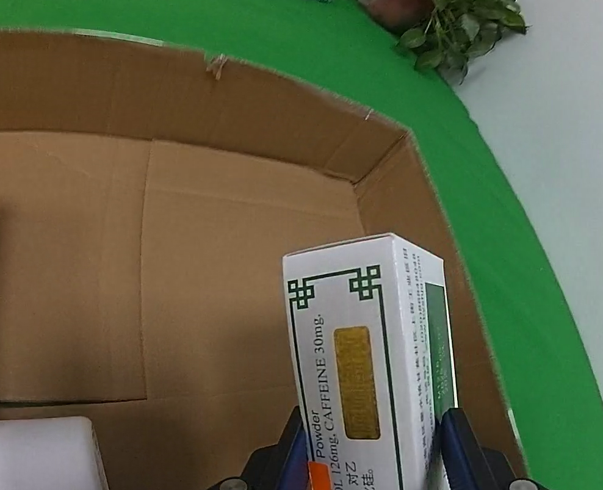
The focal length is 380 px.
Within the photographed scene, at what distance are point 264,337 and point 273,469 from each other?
12.5cm

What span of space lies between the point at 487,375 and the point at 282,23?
1.708ft

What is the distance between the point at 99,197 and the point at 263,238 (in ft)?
0.358

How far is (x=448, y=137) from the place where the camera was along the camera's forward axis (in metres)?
0.559

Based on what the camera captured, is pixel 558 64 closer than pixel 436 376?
No

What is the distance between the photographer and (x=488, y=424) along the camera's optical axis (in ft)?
0.592

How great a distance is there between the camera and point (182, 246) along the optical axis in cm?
21.1

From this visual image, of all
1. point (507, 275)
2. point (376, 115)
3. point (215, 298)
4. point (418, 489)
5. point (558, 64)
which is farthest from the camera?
point (558, 64)

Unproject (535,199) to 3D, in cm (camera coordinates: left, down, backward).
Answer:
(-41.8, -10.0, -58.9)

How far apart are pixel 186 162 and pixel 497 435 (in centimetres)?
26.2

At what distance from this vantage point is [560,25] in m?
0.546

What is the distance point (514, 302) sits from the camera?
0.402 metres

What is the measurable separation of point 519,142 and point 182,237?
66.7cm

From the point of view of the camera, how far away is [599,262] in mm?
473

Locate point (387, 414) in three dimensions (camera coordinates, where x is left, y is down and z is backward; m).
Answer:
(-0.022, 0.044, -0.089)

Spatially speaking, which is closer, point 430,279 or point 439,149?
point 430,279

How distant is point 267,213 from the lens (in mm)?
255

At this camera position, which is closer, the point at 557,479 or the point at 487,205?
the point at 557,479

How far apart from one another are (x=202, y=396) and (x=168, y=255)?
3.13 inches

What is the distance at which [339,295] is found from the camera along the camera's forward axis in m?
0.102

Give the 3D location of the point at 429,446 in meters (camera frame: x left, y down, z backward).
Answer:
(-0.035, 0.058, -0.092)

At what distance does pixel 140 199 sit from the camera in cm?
21.5

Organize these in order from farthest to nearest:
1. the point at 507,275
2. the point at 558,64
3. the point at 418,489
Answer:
the point at 558,64 → the point at 507,275 → the point at 418,489
